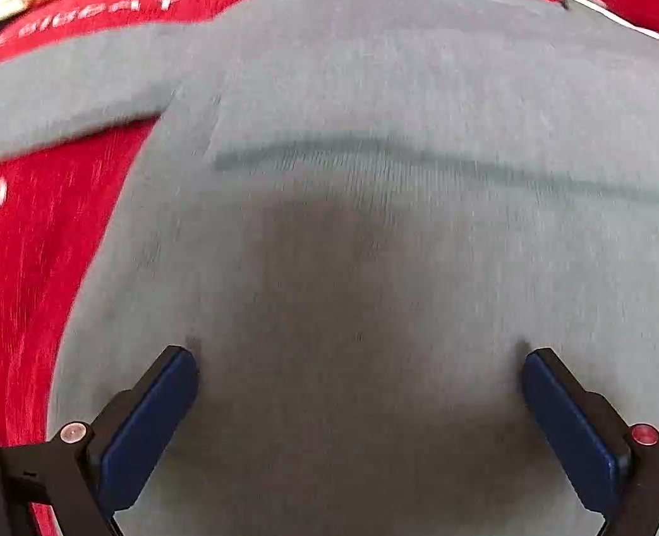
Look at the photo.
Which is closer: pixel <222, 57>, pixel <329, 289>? pixel <329, 289>
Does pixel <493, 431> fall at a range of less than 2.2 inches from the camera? no
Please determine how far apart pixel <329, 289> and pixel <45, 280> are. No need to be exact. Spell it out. five inches
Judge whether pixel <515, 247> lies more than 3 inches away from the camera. yes
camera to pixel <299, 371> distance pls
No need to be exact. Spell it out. four inches
